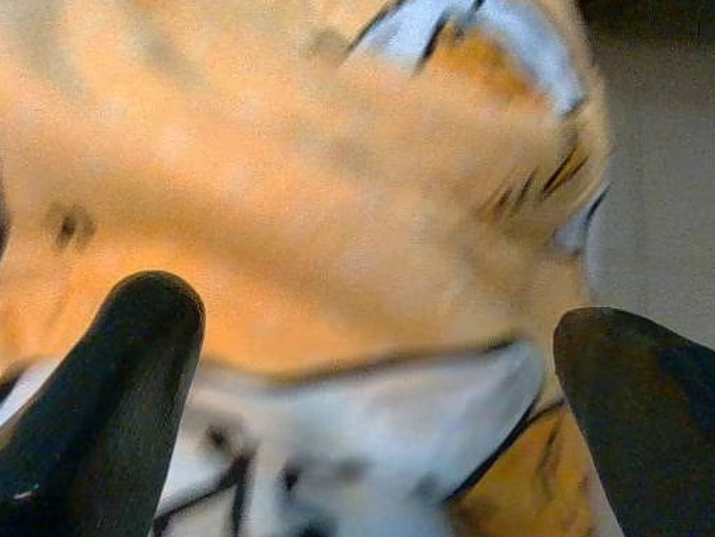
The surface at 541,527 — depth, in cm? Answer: about 26.5 cm
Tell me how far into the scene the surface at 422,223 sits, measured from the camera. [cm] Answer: about 22.9 cm
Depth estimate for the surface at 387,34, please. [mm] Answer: about 346 mm
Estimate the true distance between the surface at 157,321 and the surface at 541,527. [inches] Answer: about 9.5 in
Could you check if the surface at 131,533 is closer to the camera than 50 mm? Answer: no
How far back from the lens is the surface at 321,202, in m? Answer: about 0.207 m
